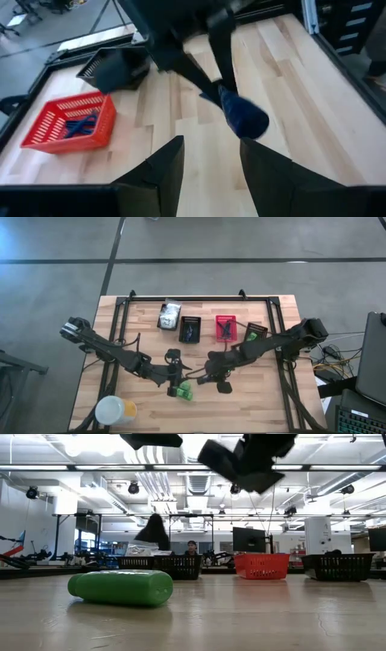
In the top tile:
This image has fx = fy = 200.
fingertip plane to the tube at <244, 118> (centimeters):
3.5
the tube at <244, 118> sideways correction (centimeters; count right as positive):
+2.6
